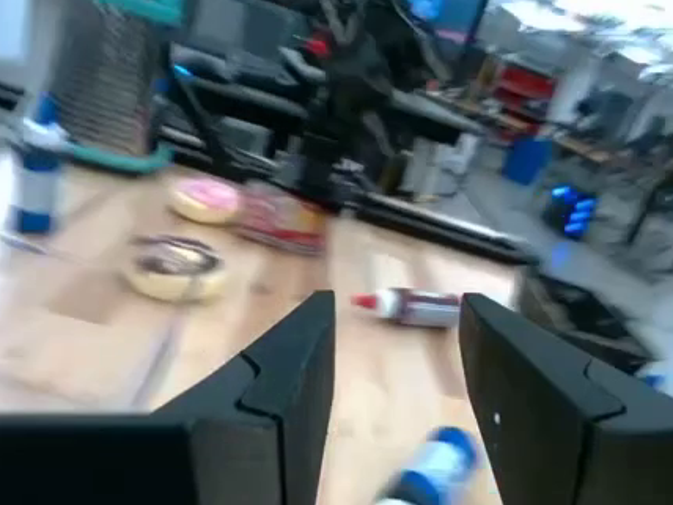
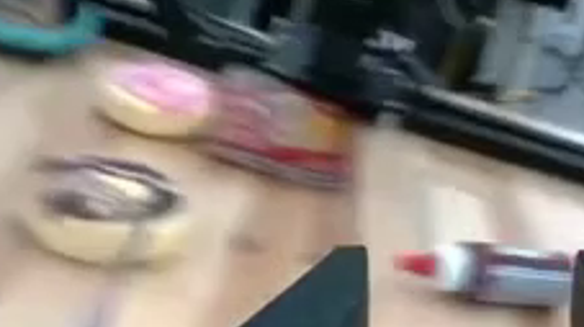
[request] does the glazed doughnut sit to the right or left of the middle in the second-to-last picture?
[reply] left
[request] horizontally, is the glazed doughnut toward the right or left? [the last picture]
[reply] left
